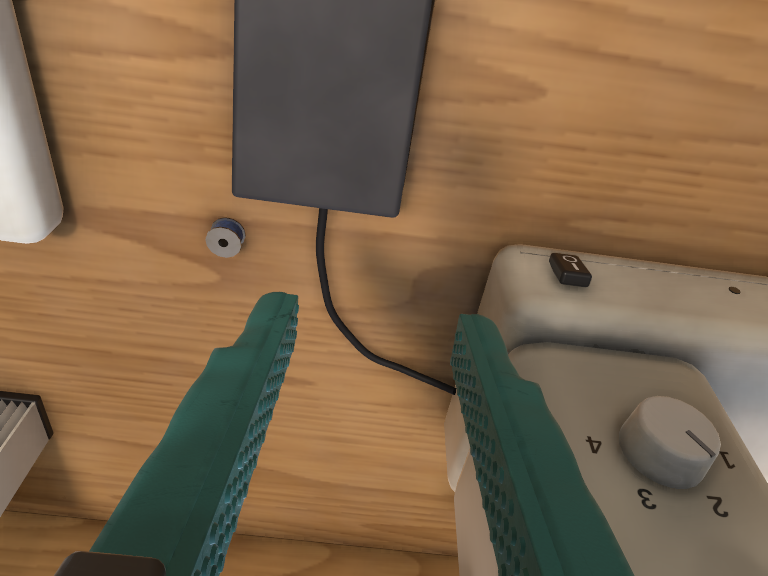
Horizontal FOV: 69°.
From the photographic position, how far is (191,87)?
278 millimetres

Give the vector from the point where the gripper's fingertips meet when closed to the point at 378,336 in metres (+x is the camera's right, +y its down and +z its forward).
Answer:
(-0.001, 0.020, 0.206)

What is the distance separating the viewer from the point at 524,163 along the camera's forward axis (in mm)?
296

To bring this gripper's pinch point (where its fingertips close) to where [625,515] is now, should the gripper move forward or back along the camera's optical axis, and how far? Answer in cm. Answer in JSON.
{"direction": "forward", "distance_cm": 3.3}

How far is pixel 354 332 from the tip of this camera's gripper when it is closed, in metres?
0.207

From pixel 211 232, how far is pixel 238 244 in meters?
0.016

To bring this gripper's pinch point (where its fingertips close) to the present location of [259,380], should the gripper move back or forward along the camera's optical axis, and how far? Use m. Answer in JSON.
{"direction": "back", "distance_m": 0.051}

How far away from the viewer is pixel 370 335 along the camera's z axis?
0.374 metres

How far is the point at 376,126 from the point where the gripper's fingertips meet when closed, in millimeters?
114

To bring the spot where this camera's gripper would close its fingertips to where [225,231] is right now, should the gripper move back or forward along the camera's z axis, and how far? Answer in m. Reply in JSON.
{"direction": "forward", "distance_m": 0.147}

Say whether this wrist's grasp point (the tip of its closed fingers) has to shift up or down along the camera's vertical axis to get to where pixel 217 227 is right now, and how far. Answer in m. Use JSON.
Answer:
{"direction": "up", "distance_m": 0.047}

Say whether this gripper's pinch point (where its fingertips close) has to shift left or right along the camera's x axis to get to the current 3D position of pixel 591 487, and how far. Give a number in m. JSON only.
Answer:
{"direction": "right", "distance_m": 0.080}

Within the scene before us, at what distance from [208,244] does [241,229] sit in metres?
0.021

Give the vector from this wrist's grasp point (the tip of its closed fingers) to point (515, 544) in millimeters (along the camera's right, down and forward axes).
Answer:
(24, 30, -76)

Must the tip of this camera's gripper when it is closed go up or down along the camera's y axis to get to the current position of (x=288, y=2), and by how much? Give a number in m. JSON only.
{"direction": "up", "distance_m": 0.128}

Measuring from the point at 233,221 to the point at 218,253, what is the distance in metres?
0.021

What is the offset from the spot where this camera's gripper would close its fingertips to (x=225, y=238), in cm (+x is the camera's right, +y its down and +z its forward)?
(-8.8, -4.1, 14.9)

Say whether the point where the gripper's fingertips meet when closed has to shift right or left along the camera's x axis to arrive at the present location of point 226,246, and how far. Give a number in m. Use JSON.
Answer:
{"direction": "left", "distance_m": 0.089}

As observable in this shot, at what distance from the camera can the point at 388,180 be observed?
0.840ft

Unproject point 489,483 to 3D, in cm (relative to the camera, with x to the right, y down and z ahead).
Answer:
(2.1, 3.9, 10.9)
